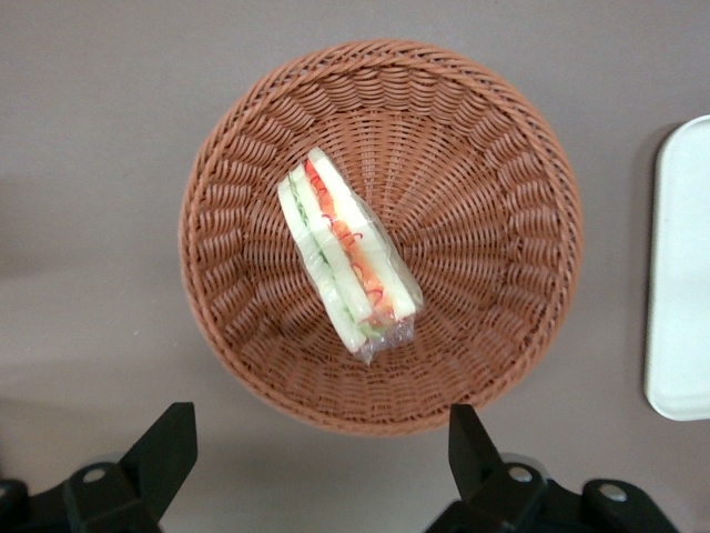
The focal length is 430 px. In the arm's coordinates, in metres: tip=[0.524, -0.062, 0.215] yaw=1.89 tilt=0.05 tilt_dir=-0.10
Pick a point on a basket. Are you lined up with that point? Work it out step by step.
Basket: pixel (462, 171)
Spot straight below the gripper: (339, 328)
Error right in the image ≈ 0.091 m
Error up in the image ≈ 0.090 m
Image right, in the arm's axes = (cos(yaw), sin(yaw)) = (cos(1.89), sin(1.89)) = (-0.314, 0.949)
Image up, in the arm's axes = (-sin(yaw), cos(yaw)) = (-0.949, -0.314)
Move = error right × image right + error up × image up = 0.091 × (-0.314, 0.949) + 0.090 × (-0.949, -0.314) = (-0.114, 0.058) m
New position = tip + move = (0.524, -0.062) + (-0.114, 0.058) = (0.410, -0.004) m
Length of the move = √((-0.114)² + 0.058²) = 0.128 m
Lined up (within 0.02 m)? 0.128 ≥ 0.02, so no
